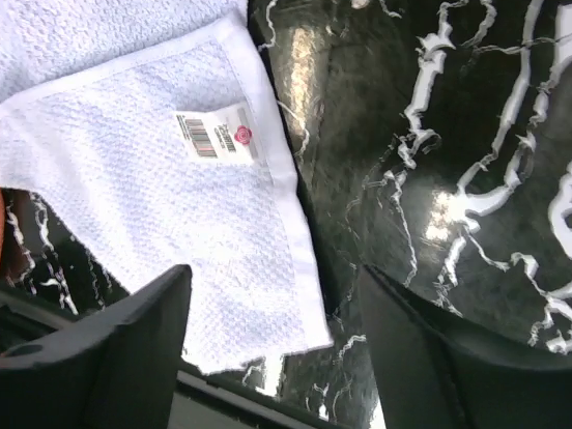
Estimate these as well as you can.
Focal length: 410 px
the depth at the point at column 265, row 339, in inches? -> 9.7 inches
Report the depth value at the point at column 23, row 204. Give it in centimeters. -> 31.0 centimeters
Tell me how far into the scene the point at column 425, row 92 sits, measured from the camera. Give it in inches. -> 6.8 inches
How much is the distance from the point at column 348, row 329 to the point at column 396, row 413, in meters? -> 0.137 meters
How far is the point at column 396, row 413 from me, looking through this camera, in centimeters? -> 10.4 centimeters
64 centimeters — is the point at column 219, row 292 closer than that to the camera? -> Yep
